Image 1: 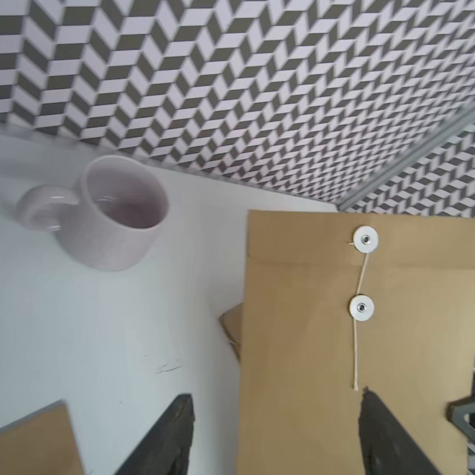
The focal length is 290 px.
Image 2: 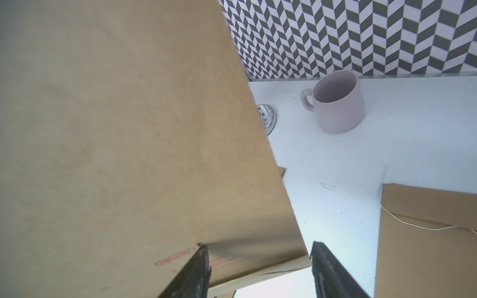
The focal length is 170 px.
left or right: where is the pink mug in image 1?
left

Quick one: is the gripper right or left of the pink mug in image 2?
left

